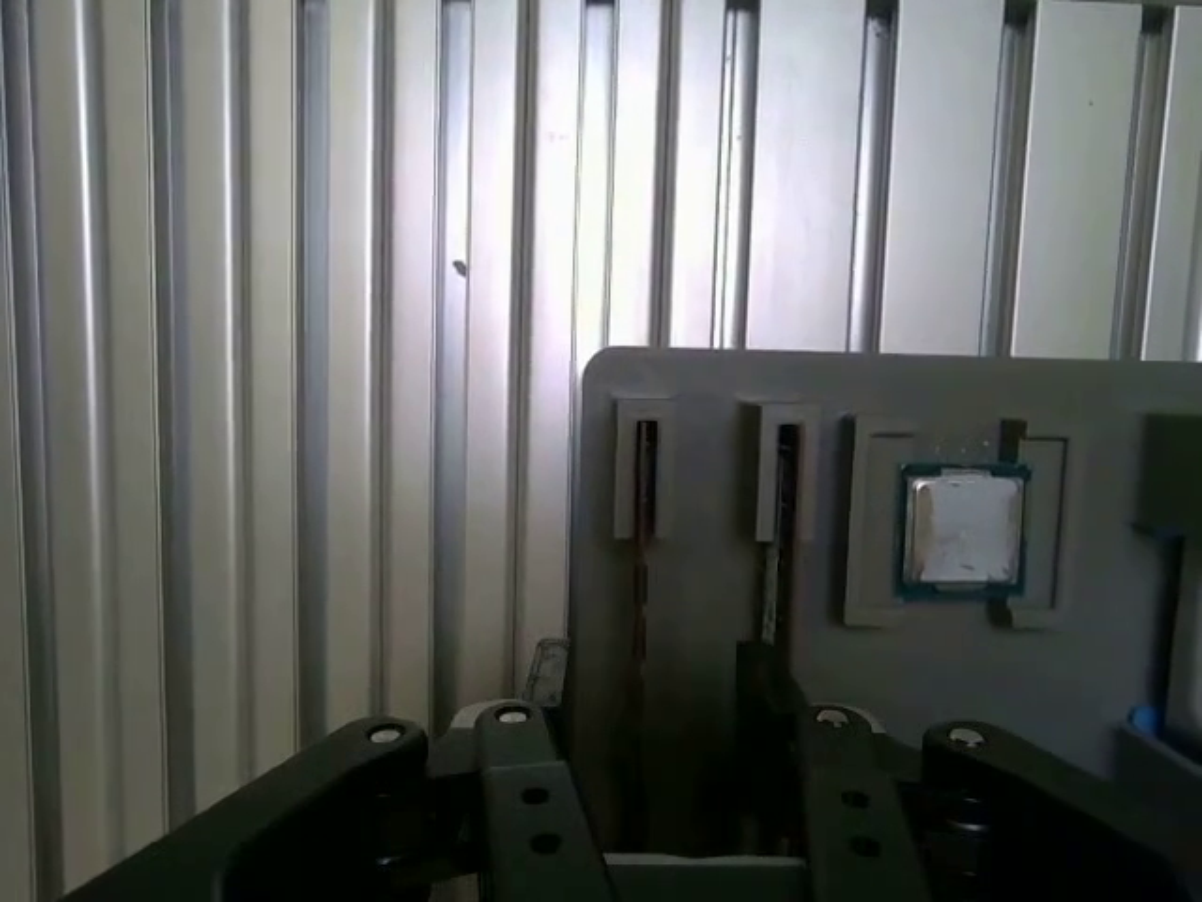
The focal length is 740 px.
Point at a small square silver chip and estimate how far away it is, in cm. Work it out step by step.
Location: (962, 528)
Edges: (899, 527), (1024, 530)
Span in the image = sqrt((1024 - 899)^2 + (530 - 527)^2) = 125 px
Real span ≈ 3.5 cm
Depth = focal length * real span / span in the image = 740 * 3.5 / 125 = 20.7 cm
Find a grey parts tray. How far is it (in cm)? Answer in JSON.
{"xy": [714, 395], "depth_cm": 20.6}
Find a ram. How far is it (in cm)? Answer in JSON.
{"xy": [639, 566], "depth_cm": 20.8}
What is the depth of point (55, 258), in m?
0.207
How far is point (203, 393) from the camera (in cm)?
21.1
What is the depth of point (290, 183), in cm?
20.6
